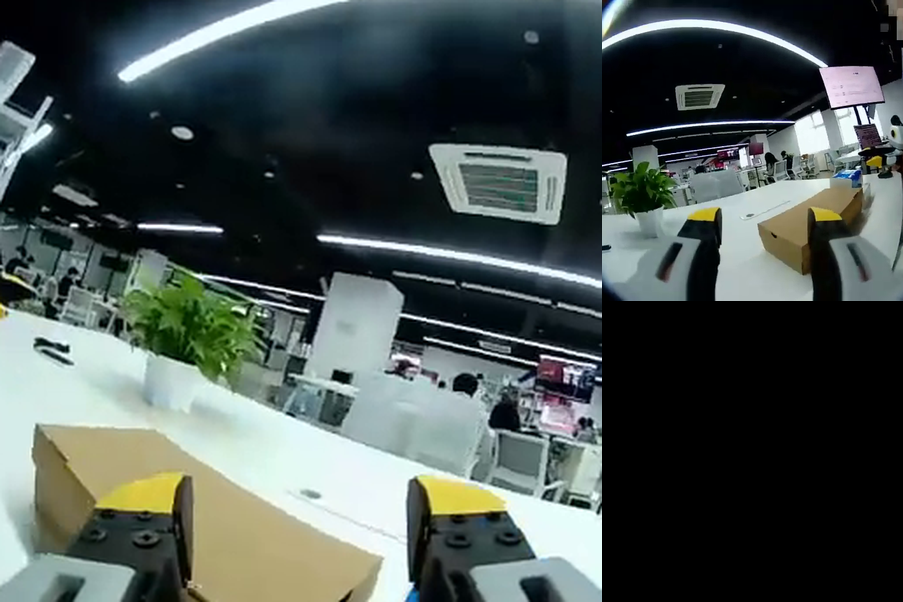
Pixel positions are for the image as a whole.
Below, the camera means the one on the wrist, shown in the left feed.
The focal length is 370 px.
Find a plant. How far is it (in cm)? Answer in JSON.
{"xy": [184, 343], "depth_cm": 83.4}
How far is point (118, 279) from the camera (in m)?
5.081
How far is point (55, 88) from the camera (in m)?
2.585
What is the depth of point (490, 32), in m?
1.278
